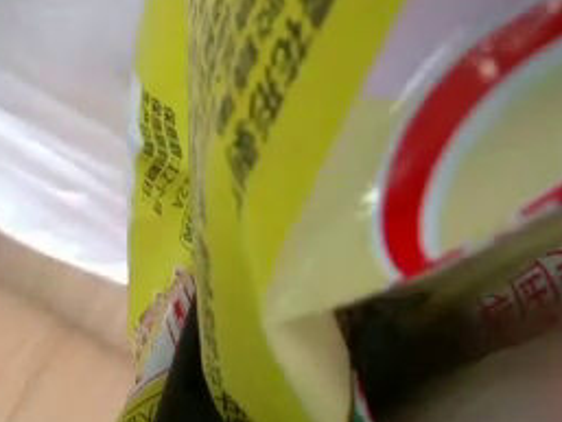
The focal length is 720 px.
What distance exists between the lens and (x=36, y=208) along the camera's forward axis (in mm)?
385

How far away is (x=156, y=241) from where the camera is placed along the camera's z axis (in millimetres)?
116

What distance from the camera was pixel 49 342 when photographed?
726 millimetres

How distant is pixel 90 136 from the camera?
39.8cm

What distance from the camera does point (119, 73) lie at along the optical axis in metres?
0.41
